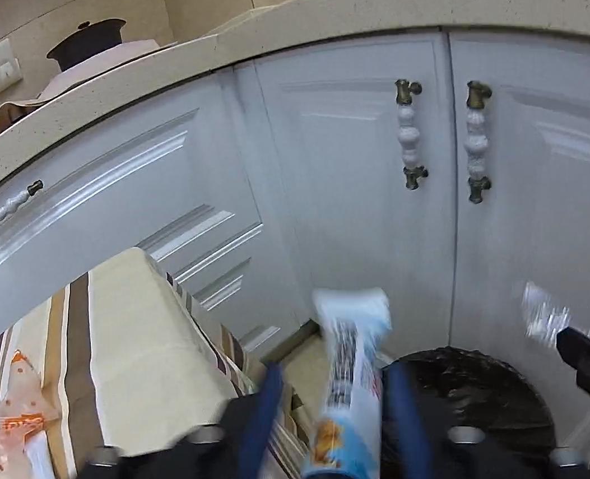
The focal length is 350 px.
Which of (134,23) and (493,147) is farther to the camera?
(134,23)

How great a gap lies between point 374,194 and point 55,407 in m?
0.42

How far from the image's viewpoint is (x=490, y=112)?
26.2 cm

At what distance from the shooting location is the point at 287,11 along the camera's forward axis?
0.35 m

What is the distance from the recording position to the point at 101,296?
0.31 m

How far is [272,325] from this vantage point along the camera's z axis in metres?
0.81

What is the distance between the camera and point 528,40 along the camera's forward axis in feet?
0.64

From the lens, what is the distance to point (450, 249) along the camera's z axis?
1.254ft

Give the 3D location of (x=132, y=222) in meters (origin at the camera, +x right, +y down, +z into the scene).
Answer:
(-0.272, -0.034, 0.534)

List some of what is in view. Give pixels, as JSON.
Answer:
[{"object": "blue sachet", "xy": [351, 399]}]

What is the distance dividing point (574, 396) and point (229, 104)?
69.5cm

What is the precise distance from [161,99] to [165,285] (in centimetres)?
34.1

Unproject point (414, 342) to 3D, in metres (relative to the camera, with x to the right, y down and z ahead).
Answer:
(0.203, 0.174, 0.547)

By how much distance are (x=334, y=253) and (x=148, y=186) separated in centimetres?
34.1

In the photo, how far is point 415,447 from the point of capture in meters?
0.07

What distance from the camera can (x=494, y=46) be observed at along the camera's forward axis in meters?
0.22

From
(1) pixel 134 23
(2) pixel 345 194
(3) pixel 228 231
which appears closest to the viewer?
(2) pixel 345 194

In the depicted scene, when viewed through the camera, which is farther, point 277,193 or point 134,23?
point 134,23
